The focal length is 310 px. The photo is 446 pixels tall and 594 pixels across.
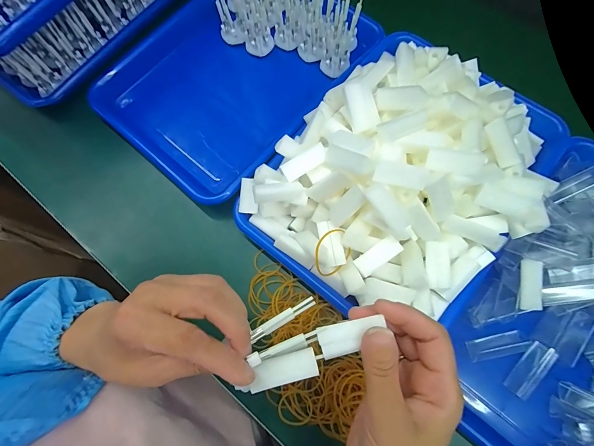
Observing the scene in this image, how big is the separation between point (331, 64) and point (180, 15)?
219mm

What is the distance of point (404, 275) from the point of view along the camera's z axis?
29.4 centimetres

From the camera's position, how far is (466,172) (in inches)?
10.62

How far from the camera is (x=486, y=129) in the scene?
0.29m

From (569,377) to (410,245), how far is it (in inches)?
7.44

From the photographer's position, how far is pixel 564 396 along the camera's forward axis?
11.20 inches

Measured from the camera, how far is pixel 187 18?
0.42 metres

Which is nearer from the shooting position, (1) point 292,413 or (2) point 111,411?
(2) point 111,411

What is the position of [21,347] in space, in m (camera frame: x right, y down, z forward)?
(-0.211, 0.095, 0.236)

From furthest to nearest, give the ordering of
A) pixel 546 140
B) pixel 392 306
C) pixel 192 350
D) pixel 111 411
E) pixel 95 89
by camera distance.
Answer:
pixel 95 89, pixel 546 140, pixel 111 411, pixel 392 306, pixel 192 350

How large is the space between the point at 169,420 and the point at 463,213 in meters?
0.32

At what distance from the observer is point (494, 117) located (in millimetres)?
288

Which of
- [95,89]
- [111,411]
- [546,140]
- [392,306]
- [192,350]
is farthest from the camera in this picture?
[95,89]

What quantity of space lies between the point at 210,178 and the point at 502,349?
0.36m

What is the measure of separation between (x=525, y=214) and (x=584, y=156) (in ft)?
0.47

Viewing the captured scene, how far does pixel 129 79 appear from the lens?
419mm

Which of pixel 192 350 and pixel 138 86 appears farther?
pixel 138 86

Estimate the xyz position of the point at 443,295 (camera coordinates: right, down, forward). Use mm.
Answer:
(138, 68, 292)

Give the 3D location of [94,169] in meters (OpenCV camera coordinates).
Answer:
(-0.354, -0.094, 0.541)

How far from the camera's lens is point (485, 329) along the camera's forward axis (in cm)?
31.0

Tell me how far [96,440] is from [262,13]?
499mm

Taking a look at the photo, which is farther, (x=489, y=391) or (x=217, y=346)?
(x=489, y=391)

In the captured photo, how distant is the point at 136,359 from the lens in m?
0.20
